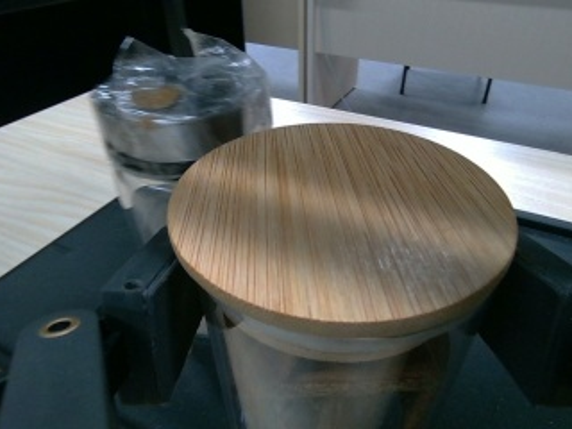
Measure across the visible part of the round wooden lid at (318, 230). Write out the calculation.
Real span ≈ 5.7 cm
Endpoints: (168, 230), (515, 230)
Span in pixels = 515 - 168 = 347 px
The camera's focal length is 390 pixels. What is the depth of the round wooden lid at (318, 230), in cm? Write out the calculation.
Distance from the camera = focal length · real span / span in pixels = 390 · 5.7 / 347 = 6.4 cm
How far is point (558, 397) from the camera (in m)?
0.068
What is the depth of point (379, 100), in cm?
200.5
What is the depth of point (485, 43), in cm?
131.2
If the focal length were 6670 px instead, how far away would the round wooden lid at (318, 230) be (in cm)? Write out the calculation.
Distance from the camera = focal length · real span / span in pixels = 6670 · 5.7 / 347 = 109.6 cm
